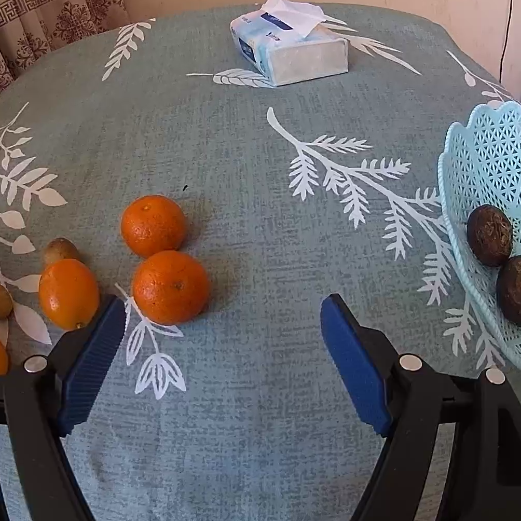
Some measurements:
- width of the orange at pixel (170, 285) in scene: 3.8 cm
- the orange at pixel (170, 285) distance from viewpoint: 14.9 cm
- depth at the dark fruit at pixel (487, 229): 13.4 cm
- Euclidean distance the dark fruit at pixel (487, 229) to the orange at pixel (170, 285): 17.8 cm
